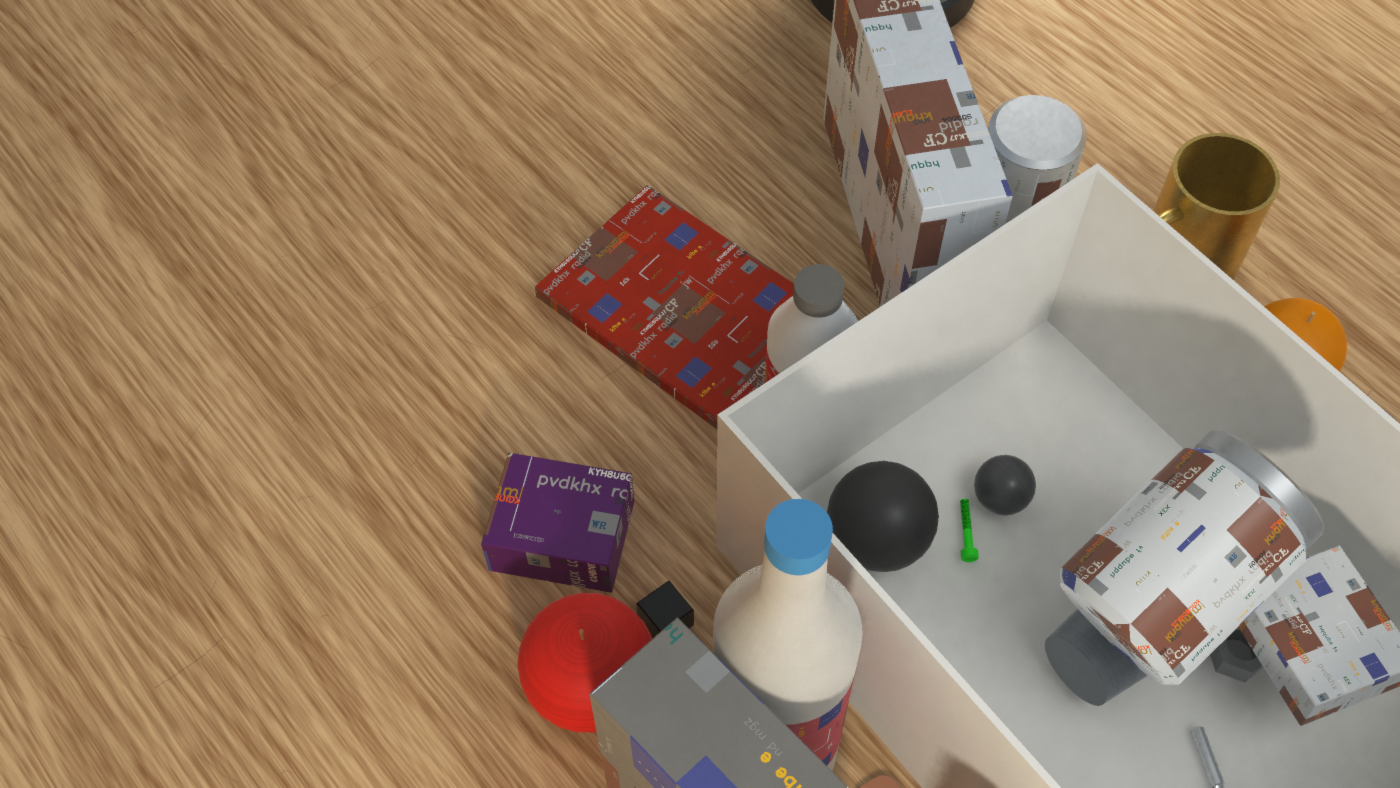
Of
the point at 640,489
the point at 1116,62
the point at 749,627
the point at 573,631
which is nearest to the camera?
the point at 749,627

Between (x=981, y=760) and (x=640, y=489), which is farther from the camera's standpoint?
(x=640, y=489)

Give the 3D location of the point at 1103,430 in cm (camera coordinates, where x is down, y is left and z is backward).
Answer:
(2.5, -27.7, -105.0)

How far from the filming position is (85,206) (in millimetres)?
1159

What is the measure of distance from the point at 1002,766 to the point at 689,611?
23.9 cm

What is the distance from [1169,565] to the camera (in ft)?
2.698

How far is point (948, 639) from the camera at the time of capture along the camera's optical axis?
97.1cm

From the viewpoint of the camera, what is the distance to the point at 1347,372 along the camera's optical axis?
1.077 meters

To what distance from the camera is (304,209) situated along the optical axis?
115.7cm

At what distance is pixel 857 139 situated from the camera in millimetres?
1091

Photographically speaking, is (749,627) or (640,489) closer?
(749,627)

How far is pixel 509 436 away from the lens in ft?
3.456

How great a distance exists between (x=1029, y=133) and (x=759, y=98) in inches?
10.13

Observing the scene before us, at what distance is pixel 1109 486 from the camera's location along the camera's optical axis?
102.7 cm

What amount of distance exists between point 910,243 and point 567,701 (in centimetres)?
36.2

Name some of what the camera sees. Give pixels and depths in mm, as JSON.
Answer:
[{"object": "ball", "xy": [884, 515], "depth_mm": 942}]

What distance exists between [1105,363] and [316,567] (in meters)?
0.553

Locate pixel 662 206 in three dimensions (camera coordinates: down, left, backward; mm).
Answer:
(-140, 28, -1140)
